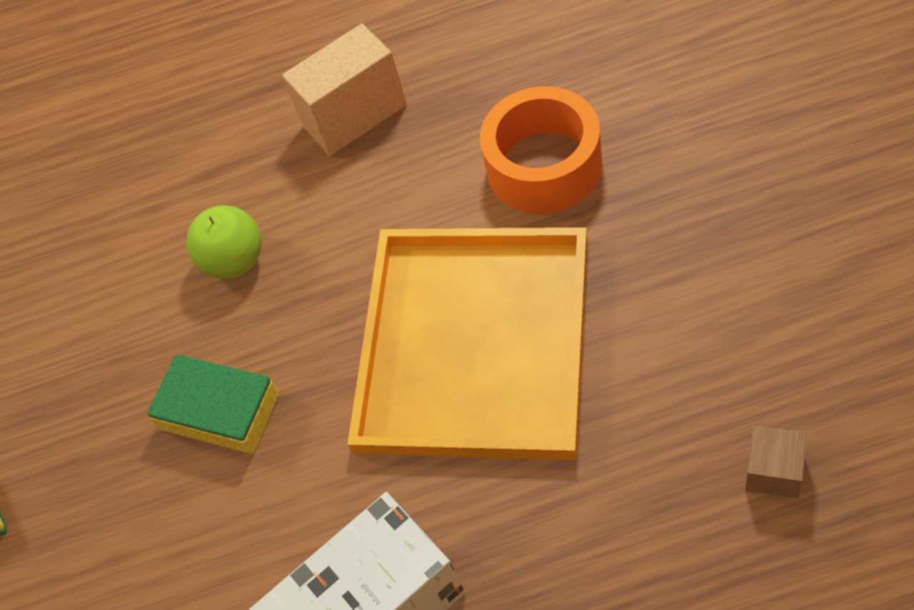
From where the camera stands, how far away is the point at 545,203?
103.4cm

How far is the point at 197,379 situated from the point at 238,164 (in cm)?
24.6

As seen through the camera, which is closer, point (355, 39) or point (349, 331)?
point (349, 331)

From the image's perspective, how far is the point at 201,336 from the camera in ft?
3.40

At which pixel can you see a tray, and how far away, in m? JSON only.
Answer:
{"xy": [473, 344], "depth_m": 0.987}

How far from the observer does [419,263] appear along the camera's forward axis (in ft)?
3.40

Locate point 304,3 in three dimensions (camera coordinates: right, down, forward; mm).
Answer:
(-156, -308, 1225)

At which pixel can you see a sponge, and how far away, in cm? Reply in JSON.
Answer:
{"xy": [213, 403], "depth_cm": 96.4}

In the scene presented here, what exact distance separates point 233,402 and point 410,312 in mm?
165

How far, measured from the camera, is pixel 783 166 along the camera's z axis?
103.3 cm

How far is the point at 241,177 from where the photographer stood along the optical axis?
1121mm

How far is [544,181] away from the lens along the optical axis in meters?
1.01

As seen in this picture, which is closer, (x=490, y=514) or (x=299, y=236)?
(x=490, y=514)

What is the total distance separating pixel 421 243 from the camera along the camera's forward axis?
3.419 feet

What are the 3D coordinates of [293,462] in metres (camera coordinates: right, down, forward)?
(-0.131, 0.126, 0.961)

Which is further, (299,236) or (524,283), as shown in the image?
(299,236)

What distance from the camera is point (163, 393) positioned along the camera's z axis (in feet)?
3.20

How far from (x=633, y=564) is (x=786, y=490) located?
124 mm

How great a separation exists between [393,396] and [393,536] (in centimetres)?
16.2
